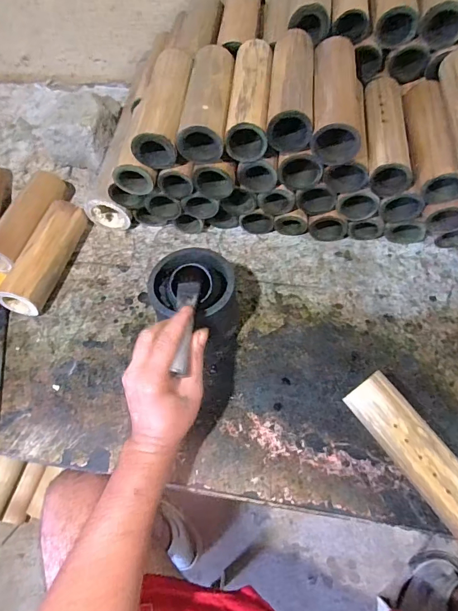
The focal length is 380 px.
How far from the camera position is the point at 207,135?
0.462 metres

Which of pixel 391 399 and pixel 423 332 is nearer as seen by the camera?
pixel 391 399

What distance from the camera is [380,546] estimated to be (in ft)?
2.765

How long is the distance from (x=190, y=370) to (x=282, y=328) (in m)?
0.185

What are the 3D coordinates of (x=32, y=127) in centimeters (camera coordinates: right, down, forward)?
(-39.6, -35.8, 77.5)

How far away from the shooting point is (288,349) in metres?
0.518

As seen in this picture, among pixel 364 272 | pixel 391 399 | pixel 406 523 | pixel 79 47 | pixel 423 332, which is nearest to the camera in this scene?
pixel 391 399

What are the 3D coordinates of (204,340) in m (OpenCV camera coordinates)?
(-0.026, 0.037, 0.407)

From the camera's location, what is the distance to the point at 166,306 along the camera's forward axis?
17.87 inches

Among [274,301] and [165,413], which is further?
[274,301]

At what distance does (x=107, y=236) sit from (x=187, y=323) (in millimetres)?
313

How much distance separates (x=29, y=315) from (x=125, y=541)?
1.145 ft

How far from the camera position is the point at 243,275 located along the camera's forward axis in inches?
22.96

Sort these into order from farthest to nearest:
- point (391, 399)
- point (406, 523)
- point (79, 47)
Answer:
point (79, 47) > point (406, 523) > point (391, 399)

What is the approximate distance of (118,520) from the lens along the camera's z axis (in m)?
0.345

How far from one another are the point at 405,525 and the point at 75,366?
439 mm

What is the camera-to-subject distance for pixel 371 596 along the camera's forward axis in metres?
0.809

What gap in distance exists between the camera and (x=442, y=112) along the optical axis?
497mm

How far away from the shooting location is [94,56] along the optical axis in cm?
78.9

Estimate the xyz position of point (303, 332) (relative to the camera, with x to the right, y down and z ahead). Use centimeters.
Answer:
(10.2, 3.7, 52.8)

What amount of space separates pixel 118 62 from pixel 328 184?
552 mm

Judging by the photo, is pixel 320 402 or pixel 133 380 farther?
pixel 320 402

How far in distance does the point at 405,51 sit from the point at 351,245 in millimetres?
269
